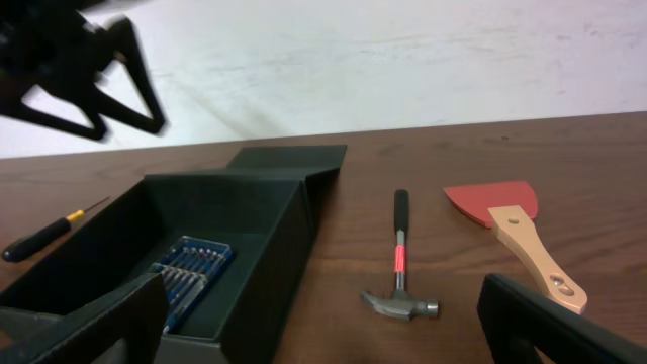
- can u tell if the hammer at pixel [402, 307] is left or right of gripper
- Easy: right.
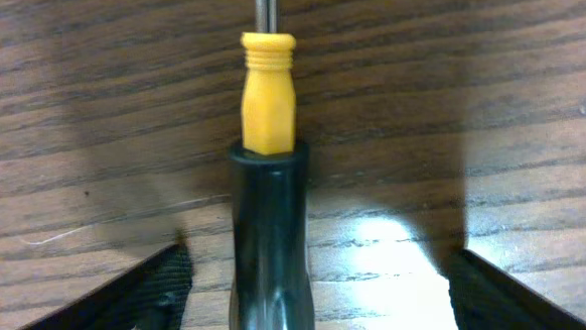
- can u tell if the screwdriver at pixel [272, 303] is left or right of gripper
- Easy: left.
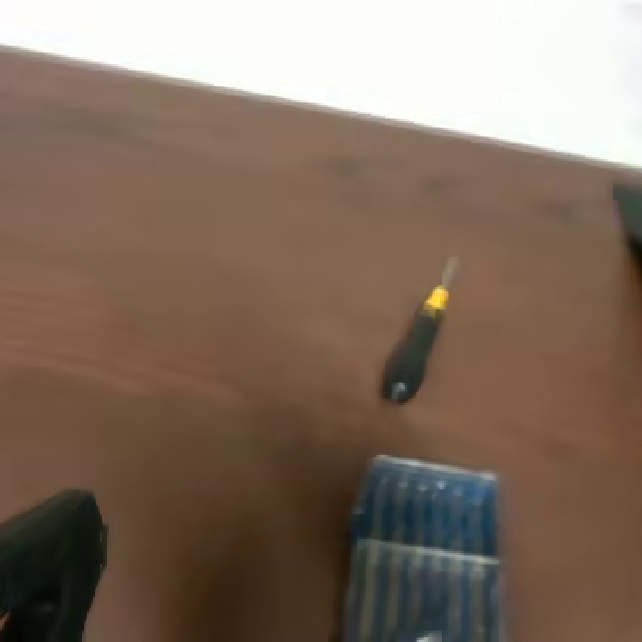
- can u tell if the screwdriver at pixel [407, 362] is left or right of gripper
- Easy: right.
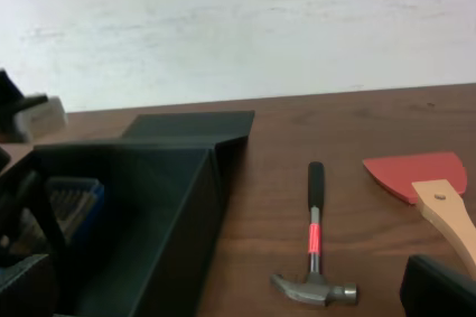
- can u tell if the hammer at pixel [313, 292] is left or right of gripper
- Easy: right.
